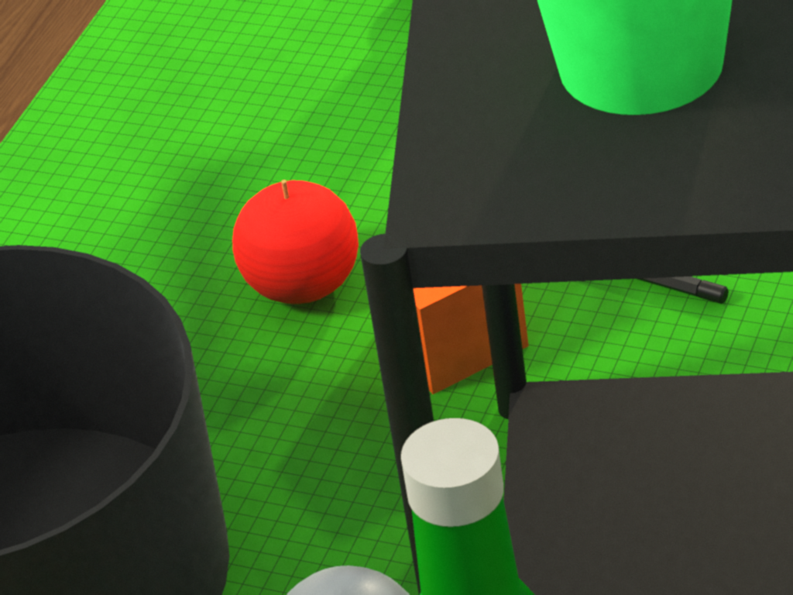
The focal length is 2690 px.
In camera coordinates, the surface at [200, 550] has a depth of 116.8 centimeters.
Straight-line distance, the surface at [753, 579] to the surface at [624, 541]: 6.0 centimeters.
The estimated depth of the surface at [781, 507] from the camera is 117.9 centimeters.
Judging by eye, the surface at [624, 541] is 117.5 centimeters from the camera.
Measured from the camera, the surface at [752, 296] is 131.0 centimeters away.
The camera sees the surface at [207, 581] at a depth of 118.2 centimeters.
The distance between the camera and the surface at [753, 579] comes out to 115.0 centimeters.
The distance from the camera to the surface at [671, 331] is 129.8 centimeters.
